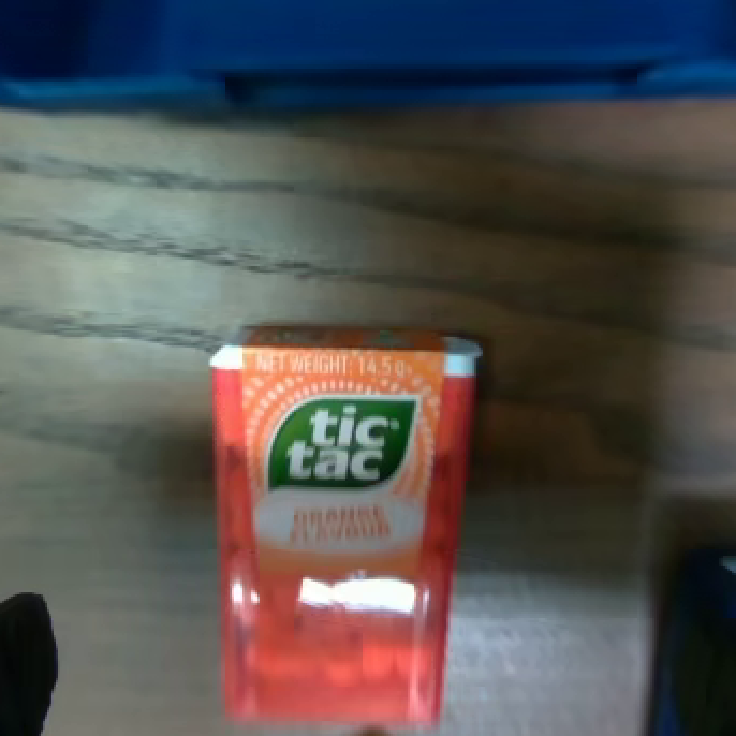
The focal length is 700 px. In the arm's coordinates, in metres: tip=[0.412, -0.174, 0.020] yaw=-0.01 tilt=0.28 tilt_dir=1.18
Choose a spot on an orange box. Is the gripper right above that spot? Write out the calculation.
Orange box: at (342, 400)
Spot straight below the gripper: (345, 587)
Gap right in the picture ≈ 0.000 m
Gap up in the picture ≈ 0.031 m
Picture right, in the arm's axes = (cos(yaw), sin(yaw)) = (cos(-0.01), sin(-0.01)) = (1.000, -0.010)
Picture up, in the arm's axes = (-sin(yaw), cos(yaw)) = (0.010, 1.000)
Move = gap right × picture right + gap up × picture up = 0.000 × (1.000, -0.010) + 0.031 × (0.010, 1.000) = (0.000, 0.031) m
New position = tip + move = (0.412, -0.174) + (0.000, 0.031) = (0.412, -0.143) m
Distance to move = √(0.000² + 0.031²) = 0.031 m
Lined up (within 0.02 m)? 0.031 ≥ 0.02, so no
